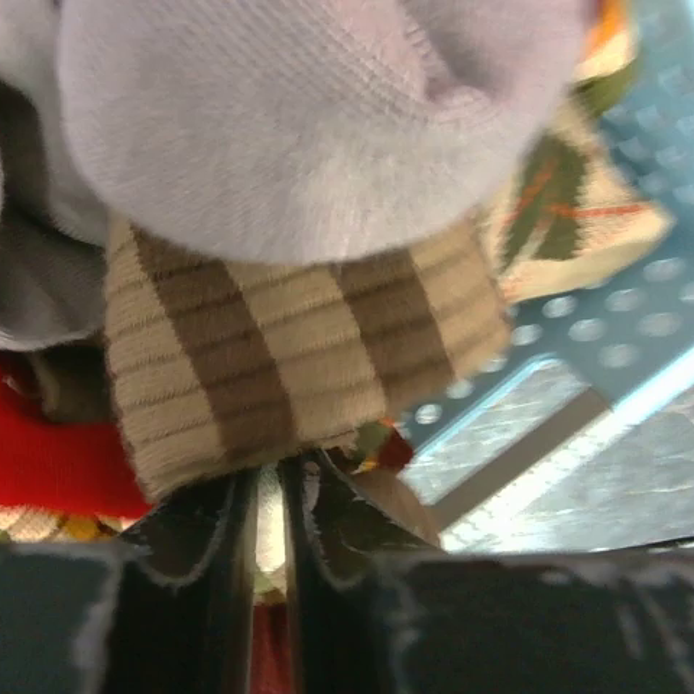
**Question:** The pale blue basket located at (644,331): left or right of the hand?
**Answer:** right

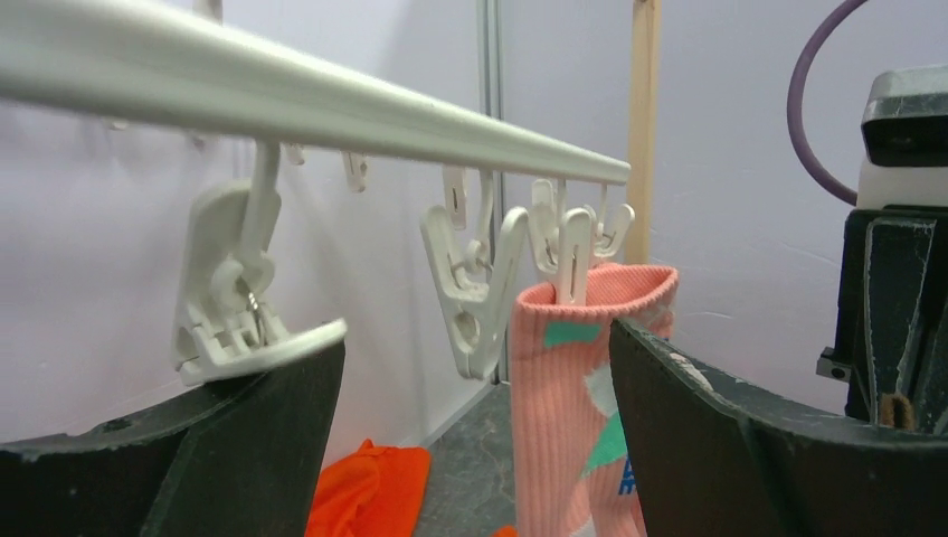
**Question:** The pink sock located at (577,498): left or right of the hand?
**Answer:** right

